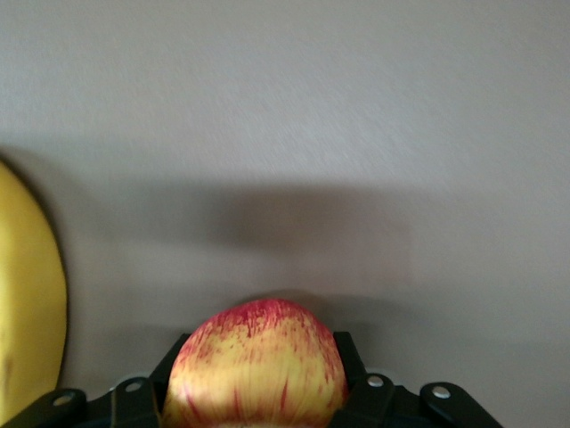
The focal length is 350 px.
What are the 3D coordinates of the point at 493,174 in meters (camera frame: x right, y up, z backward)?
(0.092, 0.019, -0.153)

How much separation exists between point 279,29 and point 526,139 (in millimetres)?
119

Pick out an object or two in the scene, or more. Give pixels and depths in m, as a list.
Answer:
- apple (258, 361): 0.105 m

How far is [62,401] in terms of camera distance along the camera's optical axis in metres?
0.10

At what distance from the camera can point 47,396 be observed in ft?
0.34

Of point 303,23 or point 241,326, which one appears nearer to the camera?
point 241,326

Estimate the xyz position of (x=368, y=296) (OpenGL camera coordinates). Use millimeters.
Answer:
(38, -37, -163)

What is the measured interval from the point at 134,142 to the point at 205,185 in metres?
0.04

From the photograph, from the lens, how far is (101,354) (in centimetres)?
17.5

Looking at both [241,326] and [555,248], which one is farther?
[555,248]

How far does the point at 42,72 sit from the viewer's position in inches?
6.25

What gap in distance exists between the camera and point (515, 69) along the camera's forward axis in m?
0.15

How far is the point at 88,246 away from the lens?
16.8 centimetres

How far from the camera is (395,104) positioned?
15.2 cm

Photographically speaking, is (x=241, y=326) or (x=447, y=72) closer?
(x=241, y=326)

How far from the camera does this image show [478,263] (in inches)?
6.23

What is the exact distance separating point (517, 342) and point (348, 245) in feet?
0.30

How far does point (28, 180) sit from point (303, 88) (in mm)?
139
